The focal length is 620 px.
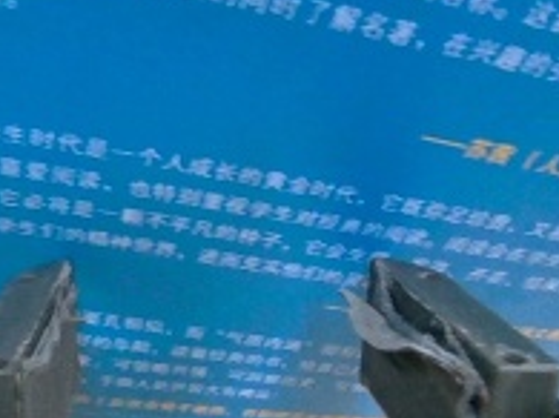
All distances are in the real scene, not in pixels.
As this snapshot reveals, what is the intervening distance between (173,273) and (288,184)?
0.083ft

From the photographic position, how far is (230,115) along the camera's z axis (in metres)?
0.090

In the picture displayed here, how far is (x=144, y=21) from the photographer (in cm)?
7.9

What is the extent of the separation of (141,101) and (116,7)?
0.013 meters

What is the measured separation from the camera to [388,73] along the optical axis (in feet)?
0.304

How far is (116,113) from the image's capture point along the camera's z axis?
85 mm

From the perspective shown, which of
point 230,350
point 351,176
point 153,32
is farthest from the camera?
point 230,350

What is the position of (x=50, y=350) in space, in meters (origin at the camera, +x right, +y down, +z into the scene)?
(-0.027, 0.017, 0.070)

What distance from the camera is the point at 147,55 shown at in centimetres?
8.1

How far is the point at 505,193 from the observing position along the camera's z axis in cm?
11.1

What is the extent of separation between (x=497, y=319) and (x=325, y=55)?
4.1cm

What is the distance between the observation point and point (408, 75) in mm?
94

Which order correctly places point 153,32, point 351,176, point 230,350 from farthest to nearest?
1. point 230,350
2. point 351,176
3. point 153,32

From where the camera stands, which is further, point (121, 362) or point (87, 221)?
point (121, 362)

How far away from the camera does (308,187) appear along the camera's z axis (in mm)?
102

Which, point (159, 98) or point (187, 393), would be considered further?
point (187, 393)

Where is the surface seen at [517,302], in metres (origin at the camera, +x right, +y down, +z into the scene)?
(0.039, 0.016, 0.112)

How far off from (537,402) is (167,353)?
0.071 meters

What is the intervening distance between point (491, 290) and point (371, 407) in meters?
0.049

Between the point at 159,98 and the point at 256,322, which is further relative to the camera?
the point at 256,322

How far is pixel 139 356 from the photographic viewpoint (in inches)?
4.75

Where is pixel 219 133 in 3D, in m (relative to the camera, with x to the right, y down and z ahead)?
(-0.009, -0.011, 0.091)

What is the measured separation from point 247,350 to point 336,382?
0.064 ft
